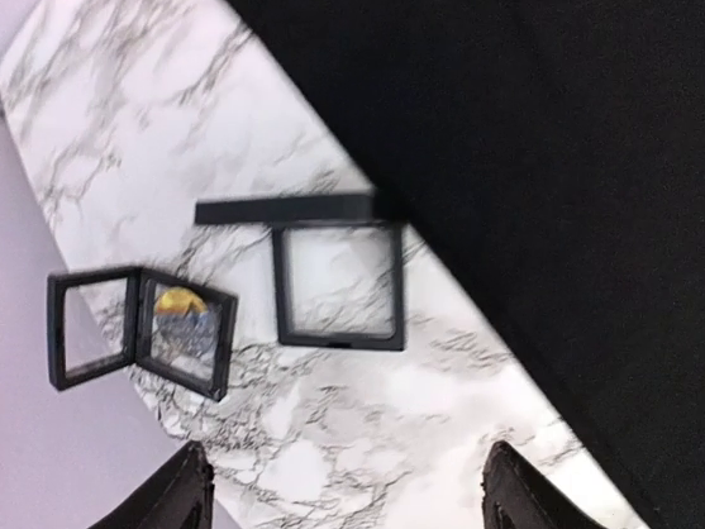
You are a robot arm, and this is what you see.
What's the distance to the spot at (301, 205) from the camera position? I need it in cm.
~14.7 cm
Depth reading at the spot at (47, 442)? I need it in cm.
~22.6 cm
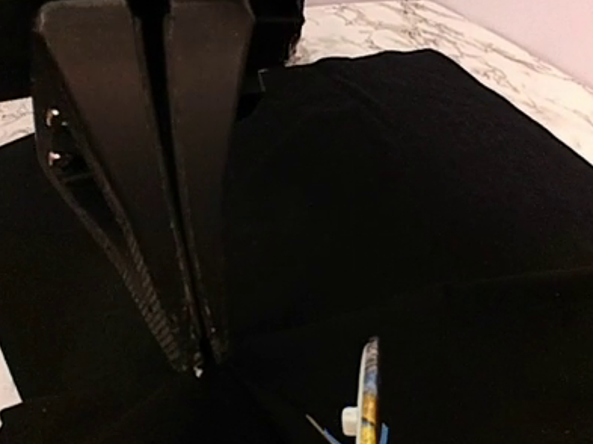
What's the distance to the spot at (420, 120) from the camera position? I need it in cm.
~44.5 cm
Depth reading at the spot at (121, 246)? I need it in cm.
~11.8 cm
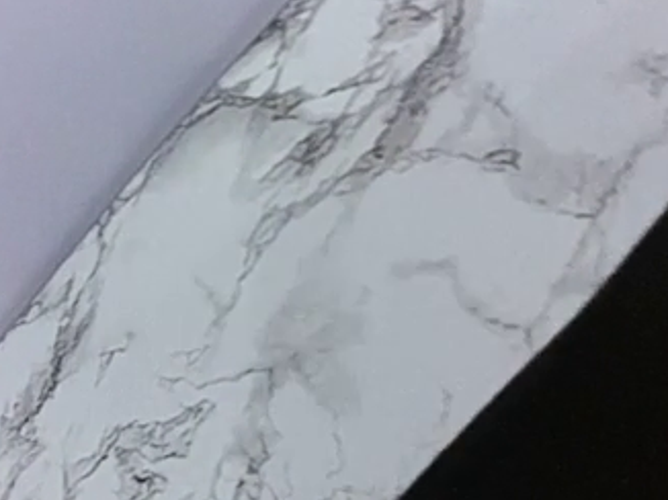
What's the distance to the spot at (404, 212) from the camera position? I need it in cm.
~24.7 cm
Depth reading at the spot at (476, 68)? I need it in cm.
~24.3 cm
